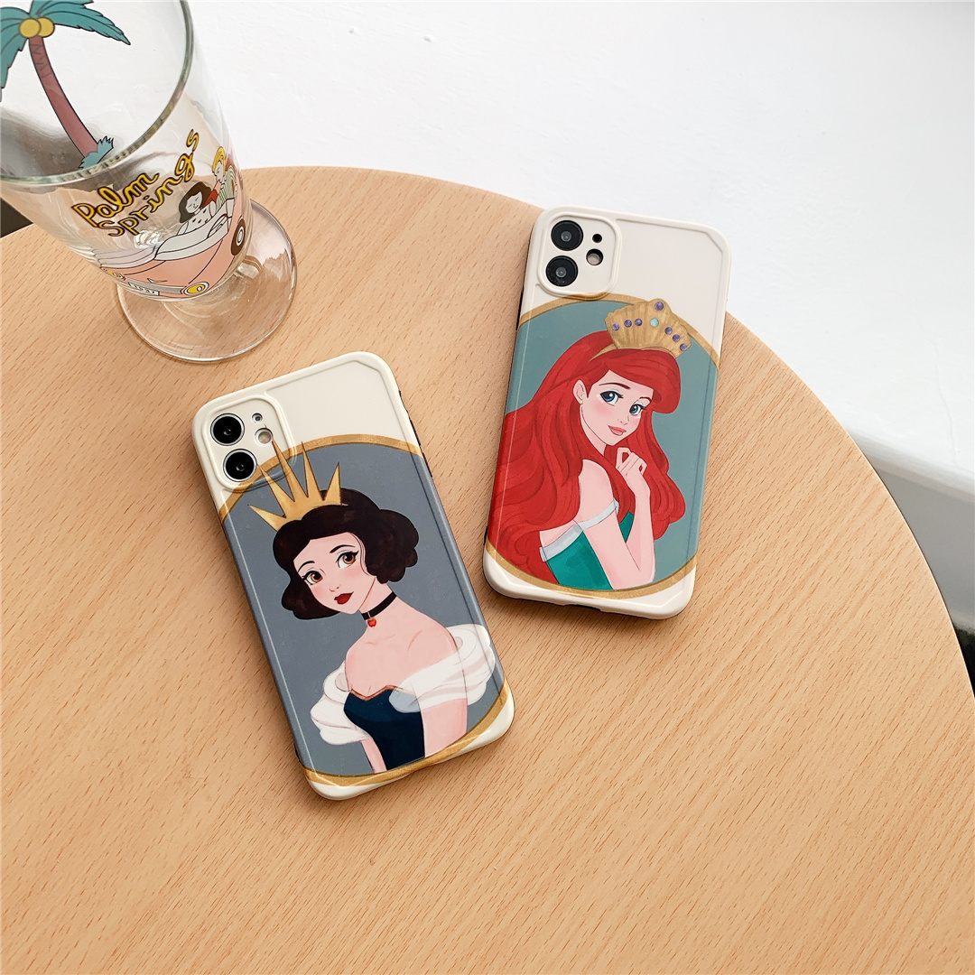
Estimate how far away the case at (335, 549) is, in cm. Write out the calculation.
Opposite edges: (273, 377), (419, 770)
Real size ≈ 15.4 cm
Size in pixels = √((419 − 273)² + (770 − 377)²) = 419 px
Focal length ≈ 980 px
Distance from the camera = focal length × real size ÷ size in pixels = 980 × 15.4 ÷ 419 = 36.0 cm
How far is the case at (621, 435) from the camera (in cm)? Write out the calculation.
Opposite edges: (637, 216), (582, 605)
Real size ≈ 14.9 cm
Size in pixels = √((637 − 582)² + (605 − 216)²) = 393 px
Distance from the camera = focal length × real size ÷ size in pixels = 980 × 14.9 ÷ 393 = 37.2 cm
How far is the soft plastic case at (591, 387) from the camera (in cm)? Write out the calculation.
Opposite edges: (640, 216), (583, 606)
Real size ≈ 14.9 cm
Size in pixels = √((640 − 583)² + (606 − 216)²) = 394 px
Distance from the camera = focal length × real size ÷ size in pixels = 980 × 14.9 ÷ 394 = 37.1 cm
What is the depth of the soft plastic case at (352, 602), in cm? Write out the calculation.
Opposite edges: (281, 376), (419, 768)
Real size ≈ 15.2 cm
Size in pixels = √((419 − 281)² + (768 − 376)²) = 416 px
Distance from the camera = focal length × real size ÷ size in pixels = 980 × 15.2 ÷ 416 = 35.8 cm
